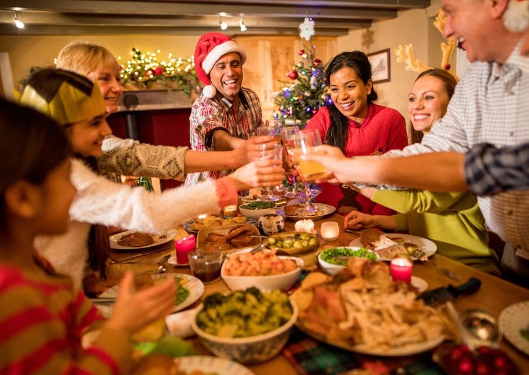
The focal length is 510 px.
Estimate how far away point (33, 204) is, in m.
0.985
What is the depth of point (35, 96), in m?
1.312
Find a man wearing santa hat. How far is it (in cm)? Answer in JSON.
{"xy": [223, 103], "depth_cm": 271.6}
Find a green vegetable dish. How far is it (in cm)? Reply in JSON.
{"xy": [243, 312], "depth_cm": 115.1}
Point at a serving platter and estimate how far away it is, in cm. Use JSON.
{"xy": [382, 350], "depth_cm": 108.0}
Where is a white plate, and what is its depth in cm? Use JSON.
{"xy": [185, 281], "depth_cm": 146.9}
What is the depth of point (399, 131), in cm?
272.2
